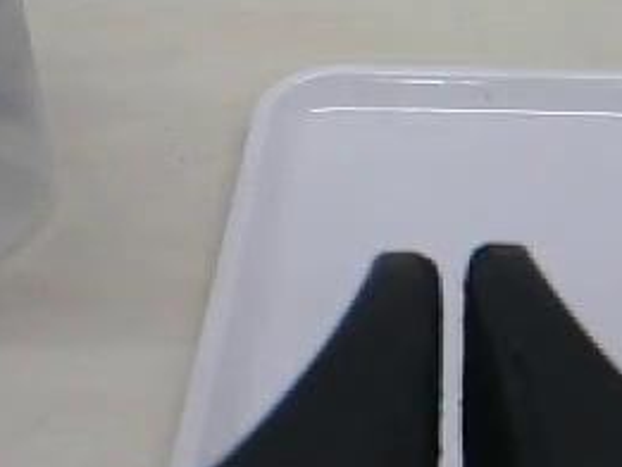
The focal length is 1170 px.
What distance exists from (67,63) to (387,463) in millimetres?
420

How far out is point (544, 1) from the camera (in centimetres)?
50.0

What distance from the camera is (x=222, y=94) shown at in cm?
45.9

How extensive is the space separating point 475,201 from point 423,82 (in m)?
0.063

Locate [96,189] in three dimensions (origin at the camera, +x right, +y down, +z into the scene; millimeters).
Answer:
(-75, -16, 422)

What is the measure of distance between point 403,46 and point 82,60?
0.130 m

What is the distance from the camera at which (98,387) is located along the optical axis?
1.178ft

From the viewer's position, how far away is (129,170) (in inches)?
16.86

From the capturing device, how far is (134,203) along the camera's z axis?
16.33 inches

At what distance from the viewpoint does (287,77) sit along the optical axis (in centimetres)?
46.5

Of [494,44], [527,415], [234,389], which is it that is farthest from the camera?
[494,44]

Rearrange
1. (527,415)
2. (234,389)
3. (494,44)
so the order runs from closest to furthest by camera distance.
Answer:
(527,415) → (234,389) → (494,44)

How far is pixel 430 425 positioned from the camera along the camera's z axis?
91 millimetres

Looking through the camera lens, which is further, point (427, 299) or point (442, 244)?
point (442, 244)

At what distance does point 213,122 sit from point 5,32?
0.112 m

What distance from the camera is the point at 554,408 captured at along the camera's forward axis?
0.084 metres

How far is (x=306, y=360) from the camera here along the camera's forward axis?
0.360 m

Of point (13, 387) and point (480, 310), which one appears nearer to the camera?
point (480, 310)

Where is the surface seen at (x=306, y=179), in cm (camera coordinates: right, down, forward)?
(-0.2, -1.9, 41.8)

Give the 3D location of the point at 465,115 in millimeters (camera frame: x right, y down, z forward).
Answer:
(58, -44, 441)

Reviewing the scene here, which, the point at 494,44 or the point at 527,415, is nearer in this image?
the point at 527,415

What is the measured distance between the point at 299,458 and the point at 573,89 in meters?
0.380

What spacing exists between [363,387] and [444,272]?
0.075 feet
